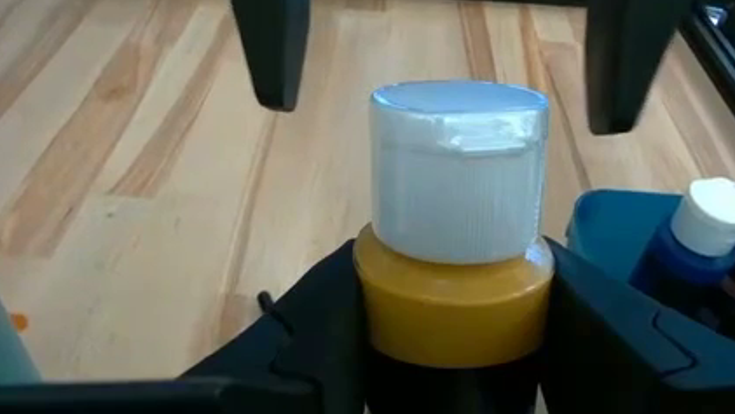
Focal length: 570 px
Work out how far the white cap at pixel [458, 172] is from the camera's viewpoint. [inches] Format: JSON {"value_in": 2.9}
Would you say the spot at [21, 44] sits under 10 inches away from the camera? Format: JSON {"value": false}
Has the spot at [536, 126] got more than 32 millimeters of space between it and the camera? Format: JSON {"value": true}
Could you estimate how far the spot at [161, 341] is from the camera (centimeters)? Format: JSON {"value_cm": 28.8}
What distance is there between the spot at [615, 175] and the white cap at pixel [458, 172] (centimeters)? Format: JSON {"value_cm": 33.6}
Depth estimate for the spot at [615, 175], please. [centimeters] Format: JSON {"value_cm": 37.2}
